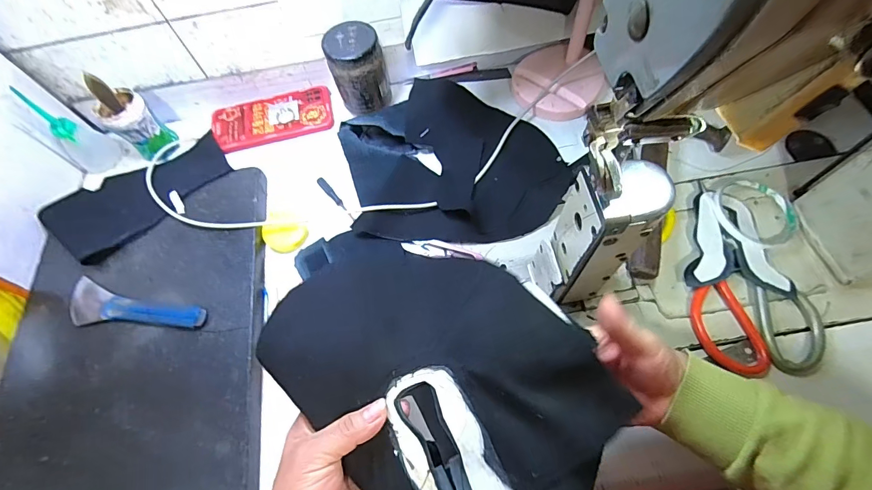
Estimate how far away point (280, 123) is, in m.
0.527
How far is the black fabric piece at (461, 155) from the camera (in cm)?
47.4
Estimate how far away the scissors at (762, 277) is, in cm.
39.3
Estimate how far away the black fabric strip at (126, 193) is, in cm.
47.6
